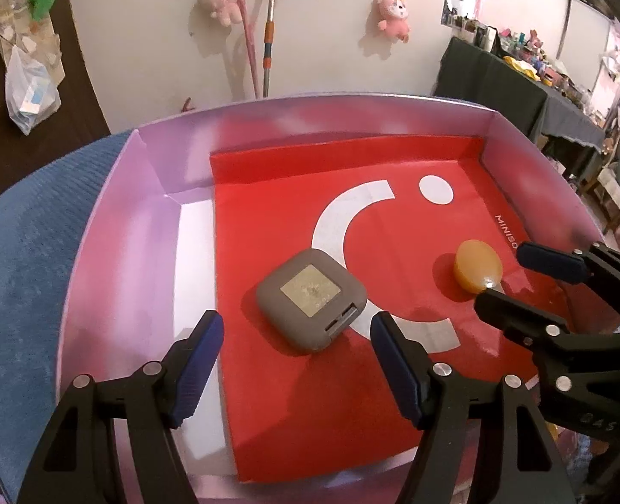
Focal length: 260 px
distance from the pink box at (126, 240) to the grey case at (310, 300) is roughly 110 millimeters
The distance from the camera to the pink box at (126, 240) is 126 millimeters.
The depth at the grey case at (310, 300) is 130 millimeters.
Between the point at (332, 267) and the point at (431, 135), the one that comes first in depth is the point at (332, 267).
